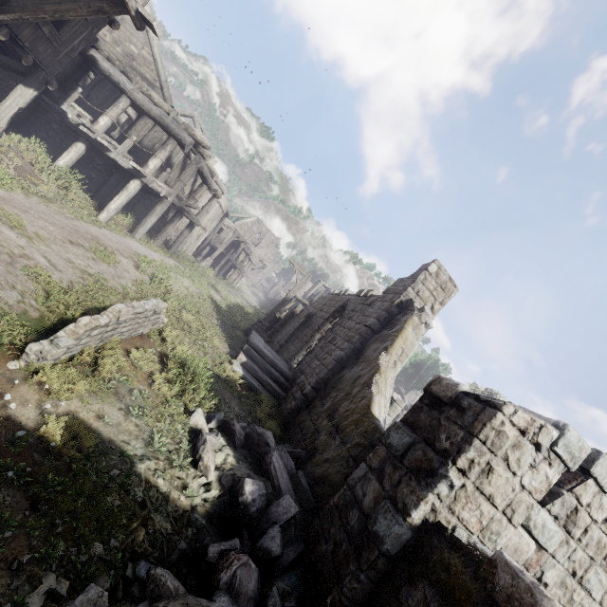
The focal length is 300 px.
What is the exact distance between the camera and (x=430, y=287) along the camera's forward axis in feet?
31.1

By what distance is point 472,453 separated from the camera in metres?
3.69

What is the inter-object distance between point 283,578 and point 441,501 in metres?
2.31

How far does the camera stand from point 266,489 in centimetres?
503

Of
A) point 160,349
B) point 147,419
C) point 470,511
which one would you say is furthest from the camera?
point 160,349

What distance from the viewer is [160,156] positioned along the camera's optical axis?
12.1m

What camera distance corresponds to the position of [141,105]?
1198 cm

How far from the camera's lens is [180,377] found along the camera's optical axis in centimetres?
633

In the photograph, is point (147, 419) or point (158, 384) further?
point (158, 384)

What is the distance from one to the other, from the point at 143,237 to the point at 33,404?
1420 cm

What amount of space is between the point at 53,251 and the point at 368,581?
8.03 m

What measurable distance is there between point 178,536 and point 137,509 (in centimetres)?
61

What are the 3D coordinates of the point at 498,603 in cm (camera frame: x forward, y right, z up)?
(276, 177, -273)

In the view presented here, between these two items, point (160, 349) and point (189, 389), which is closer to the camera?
point (189, 389)

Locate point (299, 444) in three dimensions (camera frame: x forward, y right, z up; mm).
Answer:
(7730, -109, -3587)

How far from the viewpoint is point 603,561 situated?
463 cm

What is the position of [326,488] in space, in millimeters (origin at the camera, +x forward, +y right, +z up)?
(5539, 424, -3384)

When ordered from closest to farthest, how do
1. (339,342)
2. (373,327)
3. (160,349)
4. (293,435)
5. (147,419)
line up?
(147,419), (160,349), (293,435), (373,327), (339,342)

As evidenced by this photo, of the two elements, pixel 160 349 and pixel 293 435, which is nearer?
pixel 160 349

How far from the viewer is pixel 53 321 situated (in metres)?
4.71

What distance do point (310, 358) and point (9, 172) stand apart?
11.0 m

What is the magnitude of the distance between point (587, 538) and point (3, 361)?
28.0 feet

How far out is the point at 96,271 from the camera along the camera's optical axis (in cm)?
702
